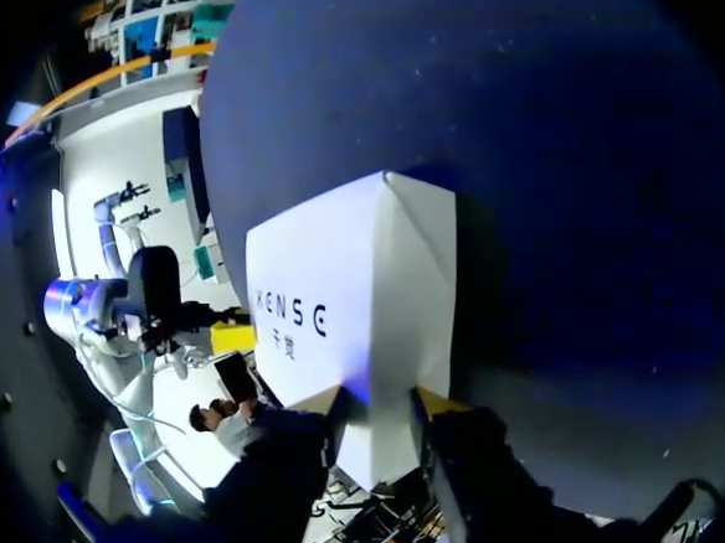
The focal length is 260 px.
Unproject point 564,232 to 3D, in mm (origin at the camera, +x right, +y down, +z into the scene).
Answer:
(76, -16, 76)

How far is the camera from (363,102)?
0.430 feet

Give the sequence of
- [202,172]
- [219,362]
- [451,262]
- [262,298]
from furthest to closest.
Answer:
[219,362]
[202,172]
[262,298]
[451,262]

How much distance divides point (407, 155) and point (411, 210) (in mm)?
50

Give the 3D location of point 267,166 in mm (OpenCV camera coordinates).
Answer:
(-105, -117, 258)

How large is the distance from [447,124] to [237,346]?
0.750 feet

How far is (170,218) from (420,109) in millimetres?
3185

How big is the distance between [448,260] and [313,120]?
15.0cm

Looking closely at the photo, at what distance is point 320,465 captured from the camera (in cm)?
6.1

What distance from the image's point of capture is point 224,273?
2.53 meters

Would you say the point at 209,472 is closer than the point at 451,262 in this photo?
No

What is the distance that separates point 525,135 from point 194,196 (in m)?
1.35

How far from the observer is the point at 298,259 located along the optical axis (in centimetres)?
13.4

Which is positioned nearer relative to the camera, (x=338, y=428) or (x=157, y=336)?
(x=338, y=428)

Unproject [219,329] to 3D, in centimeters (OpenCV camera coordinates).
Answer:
(-12.7, 4.9, 20.0)

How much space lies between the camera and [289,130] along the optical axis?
0.660 ft

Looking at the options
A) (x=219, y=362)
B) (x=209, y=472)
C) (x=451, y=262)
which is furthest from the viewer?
(x=209, y=472)

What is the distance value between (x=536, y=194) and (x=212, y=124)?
24.03 inches

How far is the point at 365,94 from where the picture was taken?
0.13 meters

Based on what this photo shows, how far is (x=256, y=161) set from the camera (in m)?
0.28

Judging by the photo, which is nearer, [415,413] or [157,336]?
[415,413]

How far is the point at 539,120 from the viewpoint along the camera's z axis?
6.8 cm

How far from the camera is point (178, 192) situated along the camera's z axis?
1.67 meters
